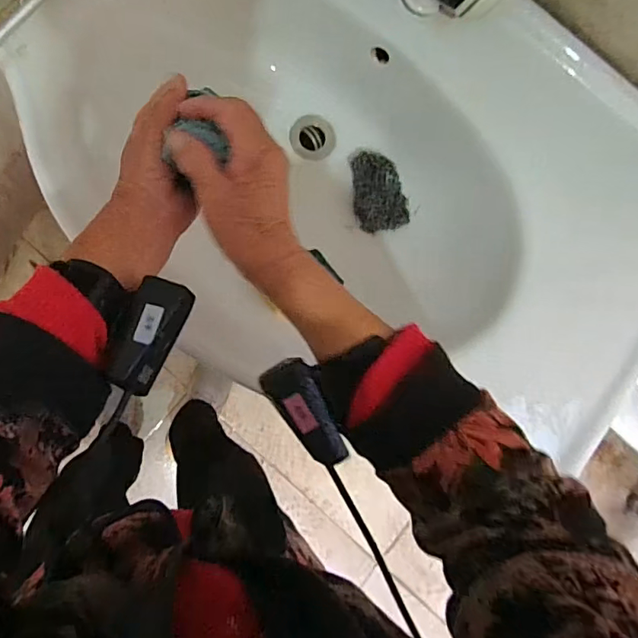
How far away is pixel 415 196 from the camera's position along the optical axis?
2.061 feet

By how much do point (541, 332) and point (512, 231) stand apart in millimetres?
109

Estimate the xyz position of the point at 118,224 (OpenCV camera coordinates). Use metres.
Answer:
(-0.137, -0.065, 0.315)

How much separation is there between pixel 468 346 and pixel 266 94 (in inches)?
14.89

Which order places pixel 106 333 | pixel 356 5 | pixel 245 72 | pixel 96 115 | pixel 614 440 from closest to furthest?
1. pixel 106 333
2. pixel 96 115
3. pixel 356 5
4. pixel 245 72
5. pixel 614 440

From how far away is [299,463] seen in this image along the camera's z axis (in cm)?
130.4

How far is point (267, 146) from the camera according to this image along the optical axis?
12.55 inches

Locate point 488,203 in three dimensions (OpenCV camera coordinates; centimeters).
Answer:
(18.1, -13.5, 58.0)

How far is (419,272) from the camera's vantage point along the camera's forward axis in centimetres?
61.5

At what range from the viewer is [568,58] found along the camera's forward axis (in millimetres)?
534

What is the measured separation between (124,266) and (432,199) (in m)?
0.418

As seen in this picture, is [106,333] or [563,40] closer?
[106,333]

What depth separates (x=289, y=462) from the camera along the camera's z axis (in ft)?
4.243

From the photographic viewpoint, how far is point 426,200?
2.038 ft

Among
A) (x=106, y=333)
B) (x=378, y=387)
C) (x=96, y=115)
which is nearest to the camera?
(x=106, y=333)

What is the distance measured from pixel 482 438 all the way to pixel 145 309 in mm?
207

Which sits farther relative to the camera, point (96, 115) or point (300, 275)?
point (96, 115)

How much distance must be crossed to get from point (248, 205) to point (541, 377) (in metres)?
0.386

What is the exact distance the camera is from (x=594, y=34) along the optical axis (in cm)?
54.4

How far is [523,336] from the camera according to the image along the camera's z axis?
57.9cm

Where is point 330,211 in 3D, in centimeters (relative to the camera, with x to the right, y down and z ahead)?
(1.0, -14.5, 64.5)

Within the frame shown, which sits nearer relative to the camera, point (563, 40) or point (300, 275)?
point (300, 275)

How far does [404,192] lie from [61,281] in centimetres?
45.9
